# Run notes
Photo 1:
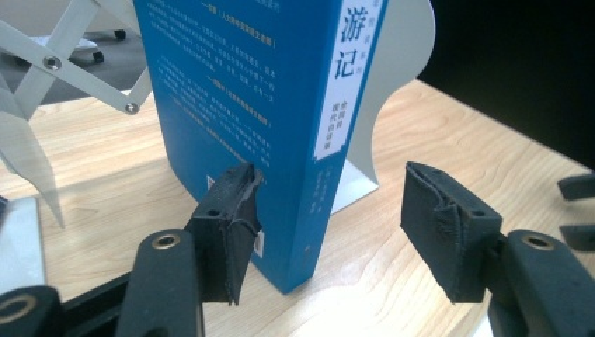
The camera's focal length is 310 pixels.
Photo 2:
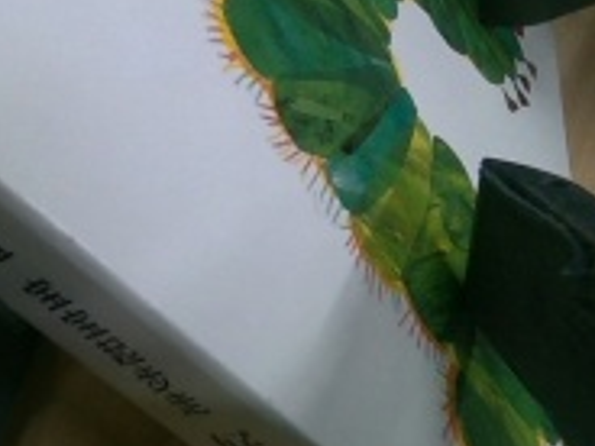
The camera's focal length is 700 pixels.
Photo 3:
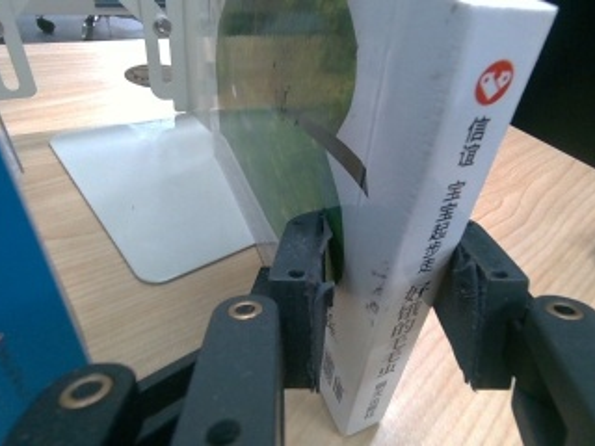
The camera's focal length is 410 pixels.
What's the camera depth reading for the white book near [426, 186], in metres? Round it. Around 0.06 meters.
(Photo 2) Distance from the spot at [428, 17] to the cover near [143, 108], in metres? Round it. Around 0.08 meters.
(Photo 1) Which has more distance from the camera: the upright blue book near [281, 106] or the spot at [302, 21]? The upright blue book near [281, 106].
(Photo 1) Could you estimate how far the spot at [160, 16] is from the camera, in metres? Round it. Around 0.18 meters.
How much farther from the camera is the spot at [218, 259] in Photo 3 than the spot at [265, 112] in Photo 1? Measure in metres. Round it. 0.05 meters.
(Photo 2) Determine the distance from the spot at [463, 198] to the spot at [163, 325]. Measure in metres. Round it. Around 0.06 meters.
